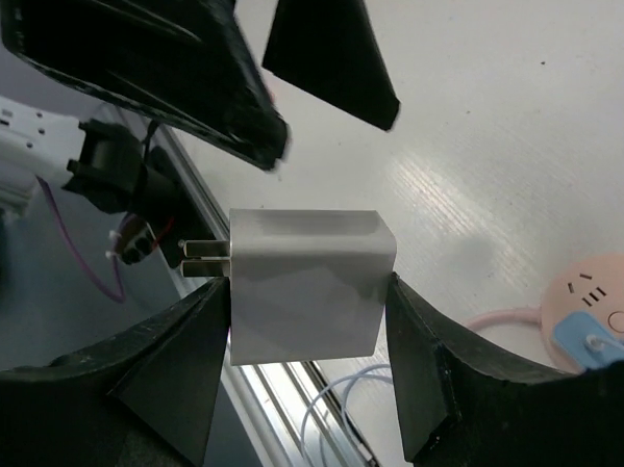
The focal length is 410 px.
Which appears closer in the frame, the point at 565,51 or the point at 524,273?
the point at 524,273

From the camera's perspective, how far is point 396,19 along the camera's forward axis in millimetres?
497

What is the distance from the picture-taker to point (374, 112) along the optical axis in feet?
0.615

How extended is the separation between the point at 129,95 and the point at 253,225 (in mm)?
53

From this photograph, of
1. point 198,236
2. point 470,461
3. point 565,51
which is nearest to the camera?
point 470,461

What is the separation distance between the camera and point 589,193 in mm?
342

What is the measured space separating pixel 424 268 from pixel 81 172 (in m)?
0.359

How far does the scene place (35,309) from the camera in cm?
63.0

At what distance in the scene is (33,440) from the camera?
0.053m

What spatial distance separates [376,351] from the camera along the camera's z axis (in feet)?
1.250

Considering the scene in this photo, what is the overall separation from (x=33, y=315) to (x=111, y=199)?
306mm

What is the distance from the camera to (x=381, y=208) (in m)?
0.425

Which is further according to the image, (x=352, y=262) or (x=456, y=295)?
(x=456, y=295)

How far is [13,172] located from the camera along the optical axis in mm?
700

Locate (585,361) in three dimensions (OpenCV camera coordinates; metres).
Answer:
(0.171, 0.080, 0.249)

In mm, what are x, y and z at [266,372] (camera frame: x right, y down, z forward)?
(-47, 145, 424)

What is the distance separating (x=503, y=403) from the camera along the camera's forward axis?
47mm

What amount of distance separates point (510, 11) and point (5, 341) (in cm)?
82.7

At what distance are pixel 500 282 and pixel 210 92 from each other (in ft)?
1.039

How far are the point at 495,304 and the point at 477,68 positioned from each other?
0.817 ft

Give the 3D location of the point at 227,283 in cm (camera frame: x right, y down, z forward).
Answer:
(-2.8, 1.7, 13.9)

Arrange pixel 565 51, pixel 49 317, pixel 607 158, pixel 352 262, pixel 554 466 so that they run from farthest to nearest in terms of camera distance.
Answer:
pixel 49 317, pixel 565 51, pixel 607 158, pixel 352 262, pixel 554 466

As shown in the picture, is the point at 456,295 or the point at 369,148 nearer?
the point at 456,295
